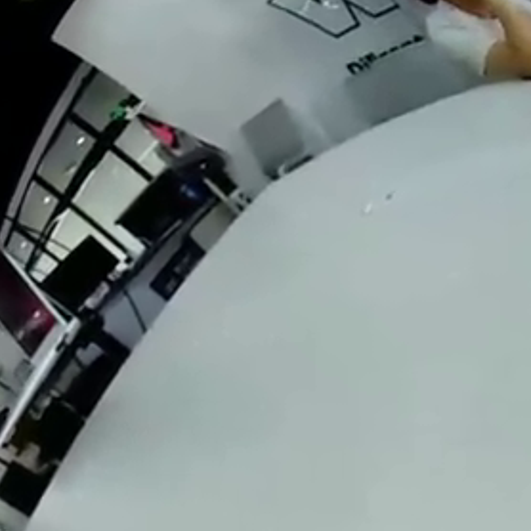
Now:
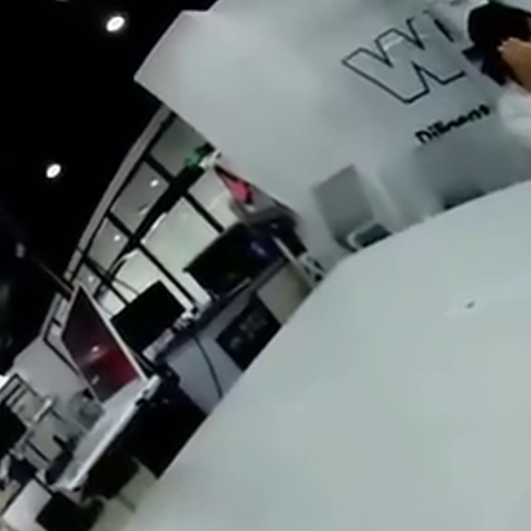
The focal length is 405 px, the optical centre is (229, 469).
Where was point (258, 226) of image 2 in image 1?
[187, 168]
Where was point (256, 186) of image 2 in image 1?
[183, 129]
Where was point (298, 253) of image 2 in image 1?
[229, 190]
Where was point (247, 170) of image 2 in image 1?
[172, 116]
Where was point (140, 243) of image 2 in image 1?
[71, 202]
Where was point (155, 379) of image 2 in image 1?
[75, 322]
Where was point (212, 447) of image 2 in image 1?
[139, 379]
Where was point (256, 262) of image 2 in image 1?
[187, 205]
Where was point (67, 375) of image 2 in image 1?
[9, 343]
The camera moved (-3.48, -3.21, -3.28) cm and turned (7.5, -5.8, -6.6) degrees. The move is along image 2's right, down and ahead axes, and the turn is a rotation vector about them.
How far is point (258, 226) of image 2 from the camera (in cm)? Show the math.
Match in image 1: (187, 168)
Lens distortion: too large to triangulate
Depth by eye ≈ 209.4 cm
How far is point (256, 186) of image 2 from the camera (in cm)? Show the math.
Match in image 1: (183, 129)
Lens distortion: too large to triangulate
Depth by eye ≈ 199.9 cm
